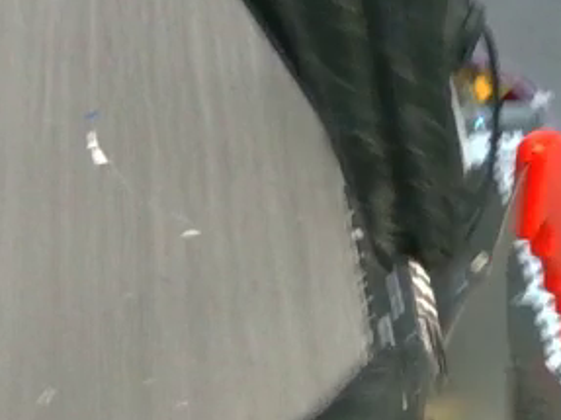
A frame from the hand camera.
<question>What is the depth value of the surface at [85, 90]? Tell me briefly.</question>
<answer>Somewhere near 606mm.</answer>
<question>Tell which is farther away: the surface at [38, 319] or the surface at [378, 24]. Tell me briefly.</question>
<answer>The surface at [38, 319], I'd say.</answer>
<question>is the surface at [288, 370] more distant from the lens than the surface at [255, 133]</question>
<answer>No.</answer>
